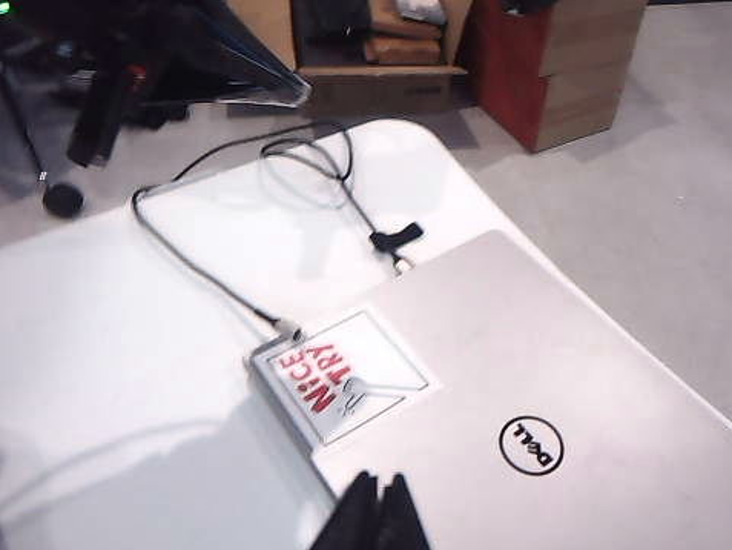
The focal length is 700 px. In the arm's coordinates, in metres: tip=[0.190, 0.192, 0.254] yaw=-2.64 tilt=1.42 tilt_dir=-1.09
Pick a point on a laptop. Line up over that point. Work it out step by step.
Laptop: at (611, 480)
Where the gripper would land: below the image
Offset right in the image ≈ 0.140 m
Offset up in the image ≈ 0.175 m
Image right, in the arm's axes = (cos(yaw), sin(yaw)) = (cos(-2.64), sin(-2.64)) = (-0.877, -0.481)
Image up, in the arm's axes = (-sin(yaw), cos(yaw)) = (0.481, -0.877)
Move = offset right · image right + offset up · image up = 0.140 · (-0.877, -0.481) + 0.175 · (0.481, -0.877) = (-0.039, -0.221) m
Target = tip + move = (0.190, 0.192) + (-0.039, -0.221) = (0.151, -0.029) m
Distance to move = √((-0.039)² + (-0.221)²) = 0.224 m
Lined up before the move (within 0.02 m)? 0.224 ≥ 0.02, so no
